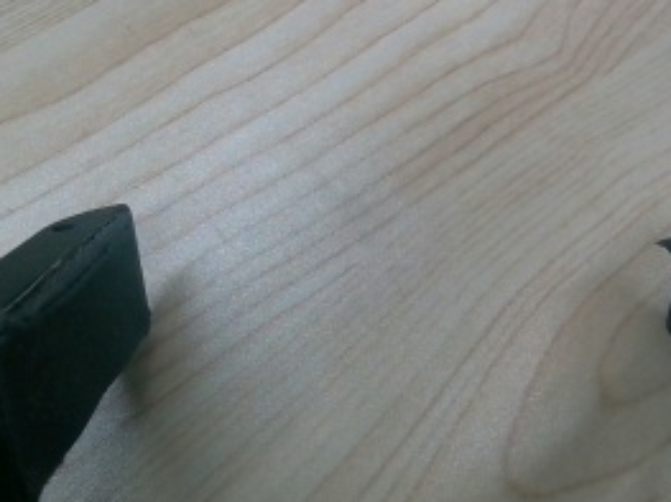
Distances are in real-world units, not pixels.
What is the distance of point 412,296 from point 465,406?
0.068ft

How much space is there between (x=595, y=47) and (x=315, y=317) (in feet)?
0.276

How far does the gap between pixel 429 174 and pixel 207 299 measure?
0.158 ft

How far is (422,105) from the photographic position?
113mm

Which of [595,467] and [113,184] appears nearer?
[595,467]

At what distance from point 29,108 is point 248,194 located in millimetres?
52

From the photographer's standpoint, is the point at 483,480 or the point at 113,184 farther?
the point at 113,184

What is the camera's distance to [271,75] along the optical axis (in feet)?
0.387

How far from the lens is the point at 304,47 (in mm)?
120

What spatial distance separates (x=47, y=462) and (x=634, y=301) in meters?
0.093

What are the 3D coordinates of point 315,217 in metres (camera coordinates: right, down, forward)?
(-0.004, -0.006, 0.106)

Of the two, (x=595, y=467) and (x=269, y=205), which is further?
(x=269, y=205)

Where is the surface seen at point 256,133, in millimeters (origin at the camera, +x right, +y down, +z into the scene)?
(-16, -24, 113)

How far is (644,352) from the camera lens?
0.305 feet

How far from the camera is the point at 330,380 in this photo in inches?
3.73

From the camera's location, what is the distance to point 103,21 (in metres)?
0.126

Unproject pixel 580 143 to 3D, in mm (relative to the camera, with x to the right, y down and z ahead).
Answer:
(49, -22, 108)

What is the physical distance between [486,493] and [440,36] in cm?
9.1

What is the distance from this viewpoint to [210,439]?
0.093 metres

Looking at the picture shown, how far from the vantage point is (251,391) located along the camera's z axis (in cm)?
9.5

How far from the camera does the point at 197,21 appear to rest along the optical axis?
0.408 ft
